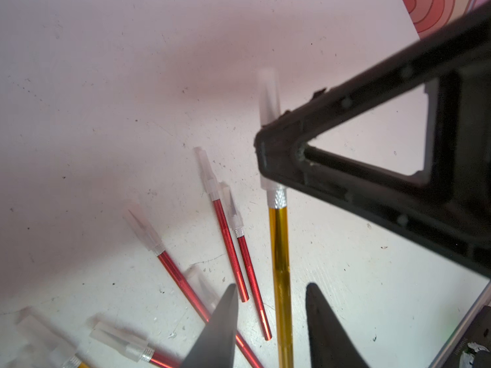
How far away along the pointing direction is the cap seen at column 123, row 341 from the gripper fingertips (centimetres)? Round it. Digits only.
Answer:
3
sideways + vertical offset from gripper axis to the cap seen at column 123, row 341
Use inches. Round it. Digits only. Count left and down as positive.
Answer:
[5, 4]
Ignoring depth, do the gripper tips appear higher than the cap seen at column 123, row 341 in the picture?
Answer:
yes
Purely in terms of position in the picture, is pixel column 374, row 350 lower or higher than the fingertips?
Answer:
lower
